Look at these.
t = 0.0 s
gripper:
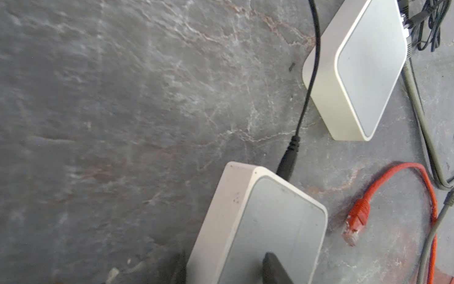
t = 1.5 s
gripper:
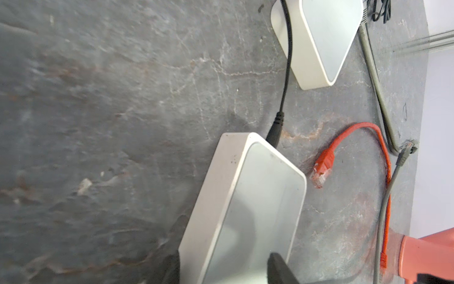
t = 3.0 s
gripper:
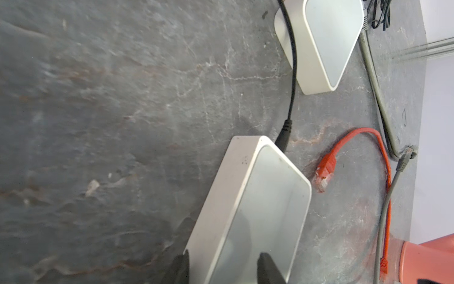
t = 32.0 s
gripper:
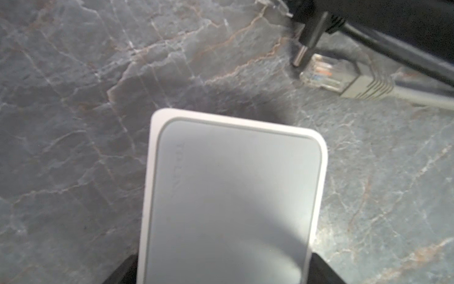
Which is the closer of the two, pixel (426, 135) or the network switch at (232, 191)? The network switch at (232, 191) is nearer.
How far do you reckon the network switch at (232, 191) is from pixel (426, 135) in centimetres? Around 12.1 cm.
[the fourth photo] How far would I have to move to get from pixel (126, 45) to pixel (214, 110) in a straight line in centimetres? They're about 4.5 cm apart.
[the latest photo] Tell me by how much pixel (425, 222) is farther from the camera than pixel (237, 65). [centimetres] Close to 3.0 cm.
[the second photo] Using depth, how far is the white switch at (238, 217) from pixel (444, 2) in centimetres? They're about 82.4 cm apart.
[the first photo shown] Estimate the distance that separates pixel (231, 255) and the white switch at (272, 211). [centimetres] Looks like 2.5 cm.
